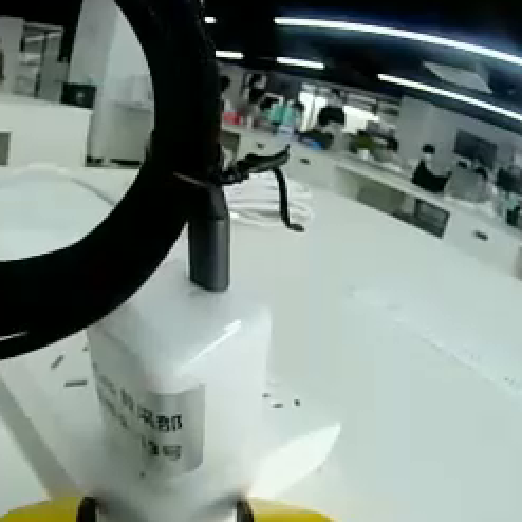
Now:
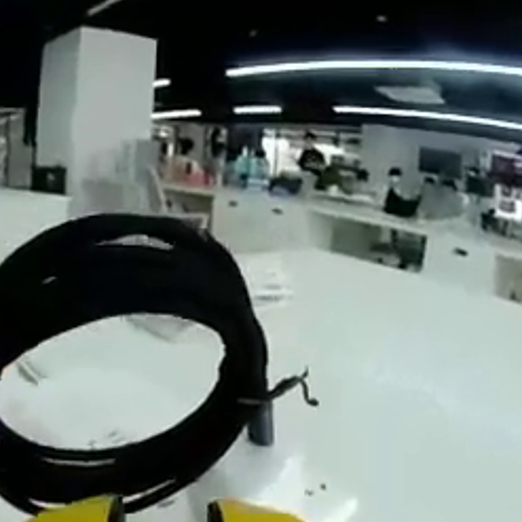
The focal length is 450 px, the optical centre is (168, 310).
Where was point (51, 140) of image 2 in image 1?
[86, 59]
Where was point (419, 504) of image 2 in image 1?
[421, 455]
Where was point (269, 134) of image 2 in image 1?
[308, 89]
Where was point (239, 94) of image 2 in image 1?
[285, 44]
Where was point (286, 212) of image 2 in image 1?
[313, 163]
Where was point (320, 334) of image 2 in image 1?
[328, 261]
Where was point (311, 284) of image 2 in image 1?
[326, 219]
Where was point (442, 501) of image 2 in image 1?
[448, 459]
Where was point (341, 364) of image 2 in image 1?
[347, 291]
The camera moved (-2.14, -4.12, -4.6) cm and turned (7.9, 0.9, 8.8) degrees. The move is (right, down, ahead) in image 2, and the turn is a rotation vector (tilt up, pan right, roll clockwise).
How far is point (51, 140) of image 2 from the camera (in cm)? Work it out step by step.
In image 1: (86, 59)
Lens distortion: too large to triangulate
Depth ≈ 445.1 cm
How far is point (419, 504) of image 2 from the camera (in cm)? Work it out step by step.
In image 1: (421, 455)
Lens distortion: too large to triangulate
Depth ≈ 22.0 cm
